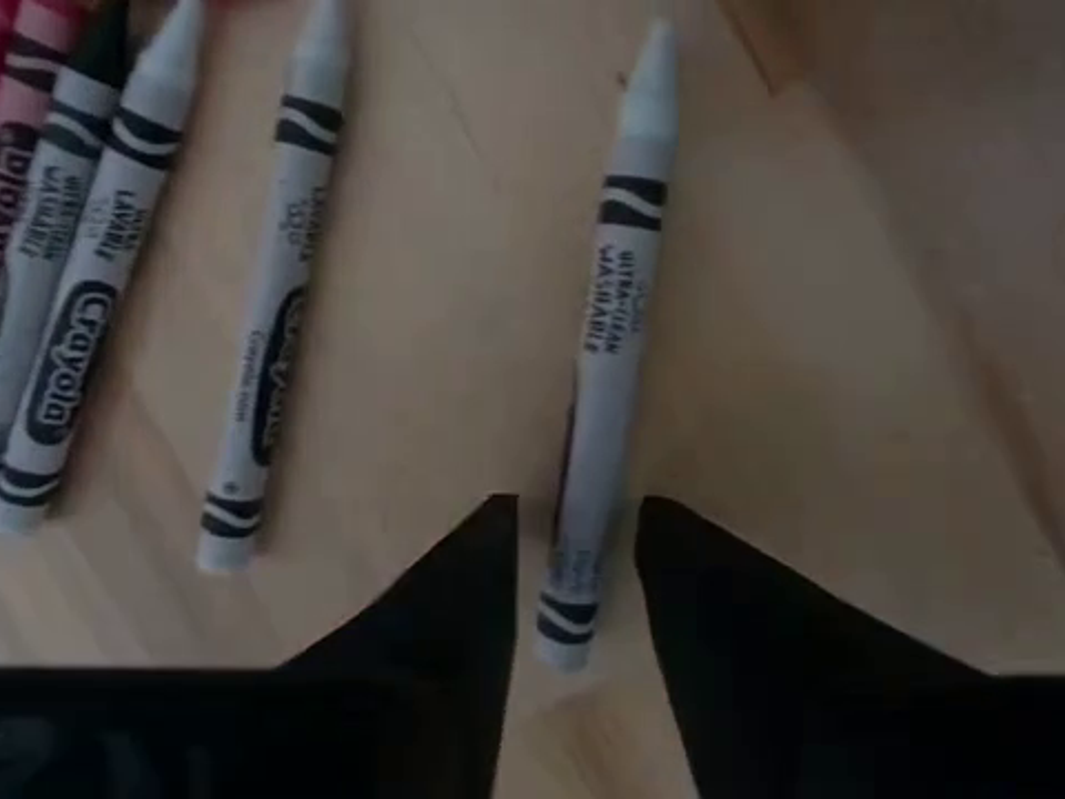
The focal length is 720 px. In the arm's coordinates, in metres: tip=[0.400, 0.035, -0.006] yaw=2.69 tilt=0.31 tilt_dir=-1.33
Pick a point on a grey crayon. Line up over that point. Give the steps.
Grey crayon: pixel (98, 67)
Where the gripper would land: (590, 530)
Offset right in the image: about -0.073 m
Offset up in the image: about 0.069 m
Image right, in the arm's axes = (cos(yaw), sin(yaw)) = (cos(2.69), sin(2.69)) = (-0.900, 0.436)
Image up, in the arm's axes = (-sin(yaw), cos(yaw)) = (-0.436, -0.900)
Move = offset right * image right + offset up * image up = -0.073 * (-0.900, 0.436) + 0.069 * (-0.436, -0.900) = (0.036, -0.094) m
Target = tip + move = (0.400, 0.035) + (0.036, -0.094) = (0.436, -0.059) m
Length of the move = sqrt(0.036^2 + (-0.094)^2) = 0.101 m
Already lined up (within 0.02 m)? 0.101 >= 0.02, so no
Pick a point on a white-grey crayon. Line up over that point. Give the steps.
White-grey crayon: pixel (309, 114)
Where the gripper would land: (590, 530)
Offset right in the image: about -0.040 m
Offset up in the image: about 0.061 m
Image right, in the arm's axes = (cos(yaw), sin(yaw)) = (cos(2.69), sin(2.69)) = (-0.900, 0.436)
Image up, in the arm's axes = (-sin(yaw), cos(yaw)) = (-0.436, -0.900)
Move = offset right * image right + offset up * image up = -0.040 * (-0.900, 0.436) + 0.061 * (-0.436, -0.900) = (0.009, -0.072) m
Target = tip + move = (0.400, 0.035) + (0.009, -0.072) = (0.409, -0.037) m
Length of the move = sqrt(0.009^2 + (-0.072)^2) = 0.073 m
Already lined up (within 0.02 m)? 0.073 >= 0.02, so no
